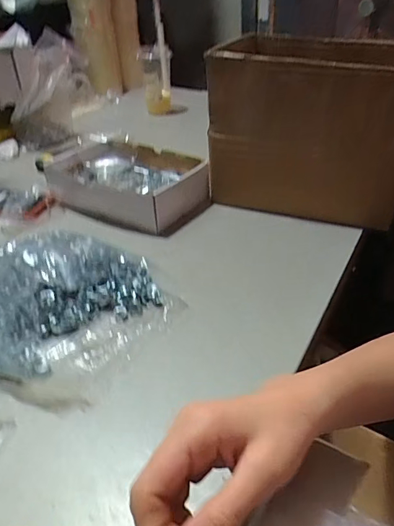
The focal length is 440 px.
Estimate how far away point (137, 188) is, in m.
0.731
